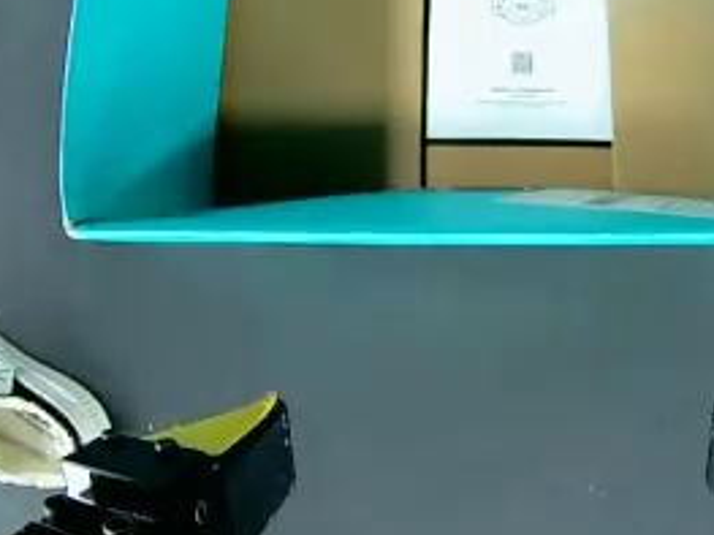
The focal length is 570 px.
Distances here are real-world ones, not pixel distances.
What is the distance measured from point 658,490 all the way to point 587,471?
5.5 cm

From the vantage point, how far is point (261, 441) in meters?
0.103

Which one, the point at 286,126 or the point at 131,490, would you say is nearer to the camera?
the point at 131,490

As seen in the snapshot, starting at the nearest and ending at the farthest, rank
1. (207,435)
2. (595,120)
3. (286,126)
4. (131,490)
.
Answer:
(131,490)
(207,435)
(595,120)
(286,126)

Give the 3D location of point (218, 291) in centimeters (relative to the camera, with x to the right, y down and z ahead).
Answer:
(-9.6, 1.8, 38.9)

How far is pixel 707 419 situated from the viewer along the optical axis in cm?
32.0

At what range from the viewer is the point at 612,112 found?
31.1 centimetres

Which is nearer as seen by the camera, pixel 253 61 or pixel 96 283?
pixel 253 61

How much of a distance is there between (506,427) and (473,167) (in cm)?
16.8

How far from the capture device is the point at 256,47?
1.186 feet

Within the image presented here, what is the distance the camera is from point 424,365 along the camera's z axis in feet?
1.179

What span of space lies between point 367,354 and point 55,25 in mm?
370

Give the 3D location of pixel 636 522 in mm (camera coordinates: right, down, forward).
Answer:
(183, 186, 339)

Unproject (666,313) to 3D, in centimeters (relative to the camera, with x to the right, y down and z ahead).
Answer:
(19.0, 3.2, 31.9)

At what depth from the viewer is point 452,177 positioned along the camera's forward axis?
341 mm

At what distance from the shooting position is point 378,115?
0.348m

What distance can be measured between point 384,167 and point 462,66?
0.259ft

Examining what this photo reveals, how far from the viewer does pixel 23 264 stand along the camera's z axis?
0.437m

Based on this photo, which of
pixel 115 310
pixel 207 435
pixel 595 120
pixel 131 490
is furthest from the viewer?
pixel 115 310

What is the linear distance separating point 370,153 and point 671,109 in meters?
0.190

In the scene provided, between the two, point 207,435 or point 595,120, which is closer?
point 207,435

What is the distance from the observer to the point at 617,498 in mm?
340

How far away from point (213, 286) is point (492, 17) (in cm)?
25.5
